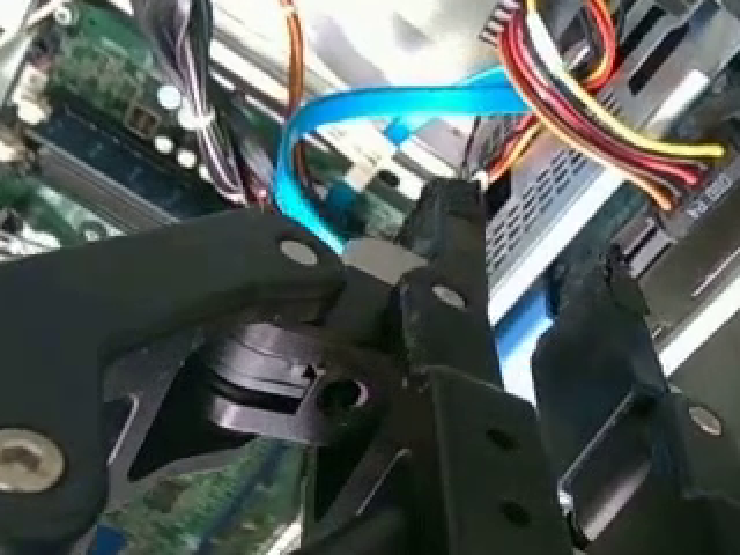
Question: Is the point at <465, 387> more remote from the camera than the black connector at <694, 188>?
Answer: nope

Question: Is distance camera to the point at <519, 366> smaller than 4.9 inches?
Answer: nope

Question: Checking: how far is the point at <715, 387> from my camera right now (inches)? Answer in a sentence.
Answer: From where the picture was taken, the point at <715, 387> is about 11.6 inches away.

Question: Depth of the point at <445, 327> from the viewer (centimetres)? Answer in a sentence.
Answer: In camera coordinates, the point at <445, 327> has a depth of 11.1 centimetres.

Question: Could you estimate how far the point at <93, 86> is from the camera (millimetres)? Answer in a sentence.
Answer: Along the camera's viewing axis, the point at <93, 86> is 341 millimetres out.

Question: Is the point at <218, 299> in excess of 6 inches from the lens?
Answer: nope

